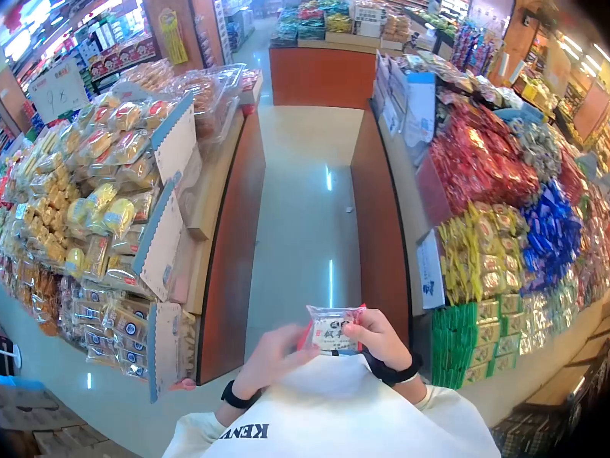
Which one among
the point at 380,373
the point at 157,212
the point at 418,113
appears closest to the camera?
the point at 380,373

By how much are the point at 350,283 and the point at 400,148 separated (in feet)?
3.429

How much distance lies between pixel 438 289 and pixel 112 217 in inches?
33.51

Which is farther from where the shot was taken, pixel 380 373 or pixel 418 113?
pixel 418 113

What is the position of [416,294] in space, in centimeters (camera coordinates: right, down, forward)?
(39.6, 23.1, 73.7)

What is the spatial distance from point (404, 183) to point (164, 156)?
85.5 centimetres

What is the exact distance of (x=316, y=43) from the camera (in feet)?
5.618

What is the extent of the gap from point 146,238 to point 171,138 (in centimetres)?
24.1

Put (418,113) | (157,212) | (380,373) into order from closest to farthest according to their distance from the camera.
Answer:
(380,373) < (157,212) < (418,113)

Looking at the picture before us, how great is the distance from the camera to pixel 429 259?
668 millimetres

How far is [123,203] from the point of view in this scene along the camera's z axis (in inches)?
15.16

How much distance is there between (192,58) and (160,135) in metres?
2.267

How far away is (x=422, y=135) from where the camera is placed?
709mm

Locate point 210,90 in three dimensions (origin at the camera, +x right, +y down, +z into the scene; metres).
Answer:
(-0.294, -0.438, 0.604)

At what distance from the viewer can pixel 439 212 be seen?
61.6 cm

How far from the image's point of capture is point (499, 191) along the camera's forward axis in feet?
1.580

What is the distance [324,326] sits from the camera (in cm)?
27.7

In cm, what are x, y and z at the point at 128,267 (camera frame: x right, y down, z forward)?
(-38.1, 8.6, 39.7)

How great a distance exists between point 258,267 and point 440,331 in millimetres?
1259

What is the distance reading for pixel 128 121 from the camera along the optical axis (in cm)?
39.8

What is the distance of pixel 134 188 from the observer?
1.529 feet
